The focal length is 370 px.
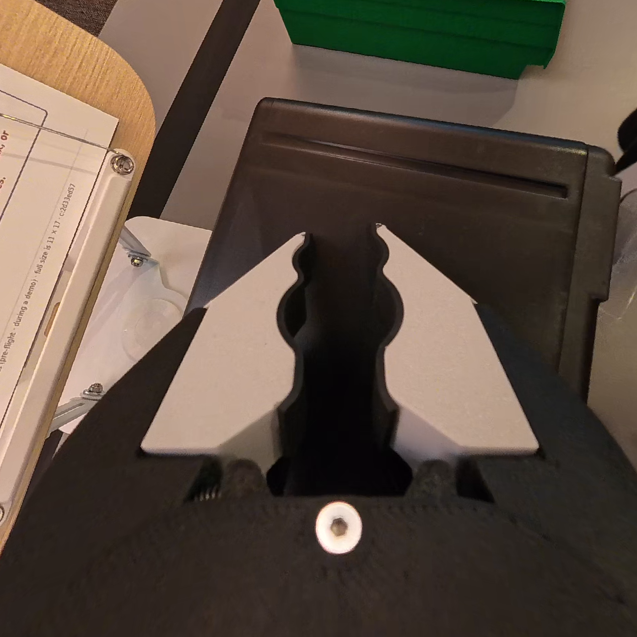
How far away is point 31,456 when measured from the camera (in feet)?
0.708

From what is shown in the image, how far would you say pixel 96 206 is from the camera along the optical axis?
21.0 cm

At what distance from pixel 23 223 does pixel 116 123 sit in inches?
3.11

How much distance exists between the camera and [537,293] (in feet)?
0.447

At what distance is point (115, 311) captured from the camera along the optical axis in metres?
0.392

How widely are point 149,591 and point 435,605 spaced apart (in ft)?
0.110

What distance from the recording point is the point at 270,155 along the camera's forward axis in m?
0.161

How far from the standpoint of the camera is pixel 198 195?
0.401 meters

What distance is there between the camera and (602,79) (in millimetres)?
342

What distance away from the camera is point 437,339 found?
8.4 cm

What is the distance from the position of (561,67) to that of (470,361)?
1.497 feet

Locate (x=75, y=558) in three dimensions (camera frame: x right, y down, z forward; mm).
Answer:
(-32, 31, 56)

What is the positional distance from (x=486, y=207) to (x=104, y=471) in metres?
0.146

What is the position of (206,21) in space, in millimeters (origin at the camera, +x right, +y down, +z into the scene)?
(-141, -376, 424)

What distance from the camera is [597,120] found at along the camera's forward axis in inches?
13.38

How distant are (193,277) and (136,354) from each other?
92 mm

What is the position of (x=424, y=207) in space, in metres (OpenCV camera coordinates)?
(0.045, -0.048, 0.146)
